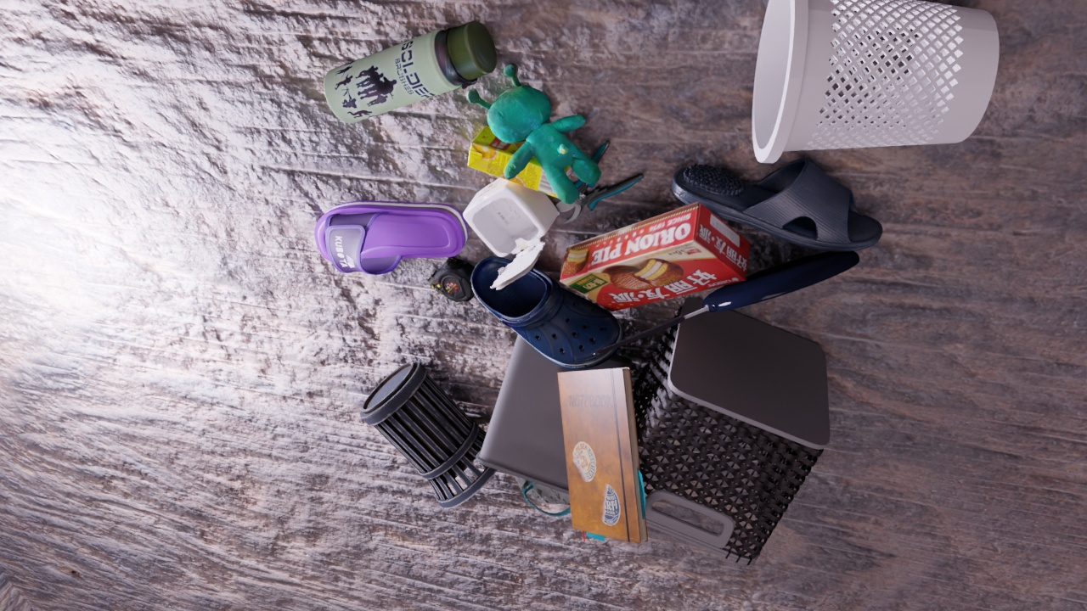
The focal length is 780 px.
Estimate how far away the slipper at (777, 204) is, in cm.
96.0
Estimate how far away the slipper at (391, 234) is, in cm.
119.9
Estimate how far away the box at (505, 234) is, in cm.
109.1
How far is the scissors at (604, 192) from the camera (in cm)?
107.0
